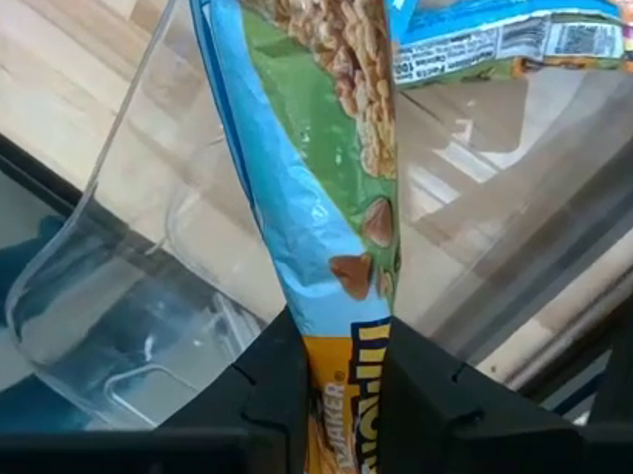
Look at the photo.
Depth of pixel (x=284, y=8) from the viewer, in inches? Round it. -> 3 in
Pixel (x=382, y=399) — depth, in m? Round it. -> 0.08 m
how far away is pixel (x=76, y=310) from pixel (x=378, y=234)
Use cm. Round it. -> 18 cm
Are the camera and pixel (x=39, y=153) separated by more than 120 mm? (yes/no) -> Yes
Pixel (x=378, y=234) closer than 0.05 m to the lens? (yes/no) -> No
